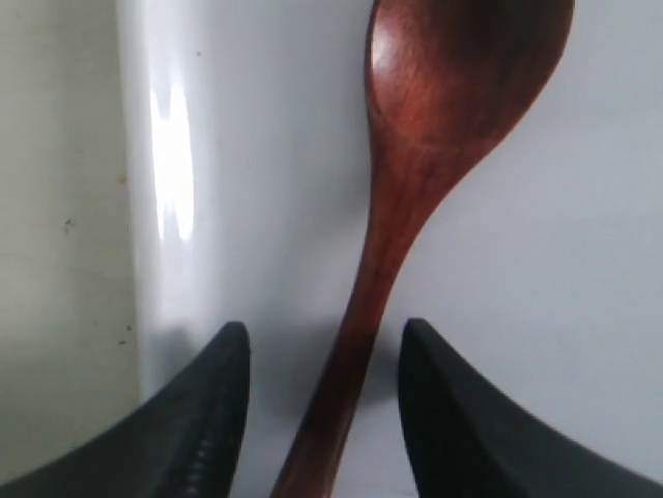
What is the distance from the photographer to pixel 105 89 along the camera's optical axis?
0.135 metres

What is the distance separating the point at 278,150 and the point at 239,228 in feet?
0.074

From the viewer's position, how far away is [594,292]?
0.126 m

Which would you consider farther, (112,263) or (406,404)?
(112,263)

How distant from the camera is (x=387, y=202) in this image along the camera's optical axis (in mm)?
122

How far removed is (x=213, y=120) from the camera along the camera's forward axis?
131 mm

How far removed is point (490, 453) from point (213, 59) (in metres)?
0.108

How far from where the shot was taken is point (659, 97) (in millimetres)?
124

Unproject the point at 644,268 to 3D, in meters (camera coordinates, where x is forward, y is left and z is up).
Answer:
(0.125, -0.076, -0.010)

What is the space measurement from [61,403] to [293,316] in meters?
0.068

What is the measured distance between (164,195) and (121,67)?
0.119 feet

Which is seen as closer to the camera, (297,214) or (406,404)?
(406,404)

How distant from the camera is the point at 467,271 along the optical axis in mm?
128

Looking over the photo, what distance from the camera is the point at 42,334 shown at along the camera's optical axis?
0.139 meters

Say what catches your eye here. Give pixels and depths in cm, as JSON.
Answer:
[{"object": "wooden spoon", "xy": [455, 92], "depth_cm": 11.8}, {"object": "tray", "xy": [249, 156], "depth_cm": 13.2}]

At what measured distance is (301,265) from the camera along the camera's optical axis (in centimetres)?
13.2

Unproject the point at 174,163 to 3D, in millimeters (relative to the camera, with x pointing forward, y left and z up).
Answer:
(129, 39, 16)
